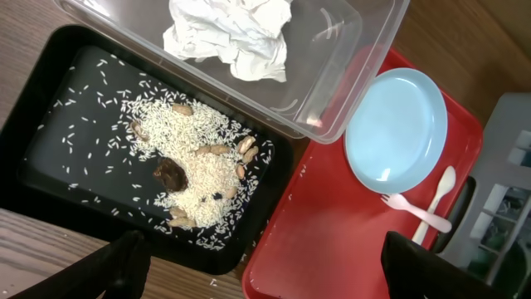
1. I'd like the distance from the camera to the plate at (395, 131). In inches, please.
Around 16.2 in.
2. Need the left-right offset of the plate at (395, 131) wrt the fingertips. In inches, please.
7.8 in right.
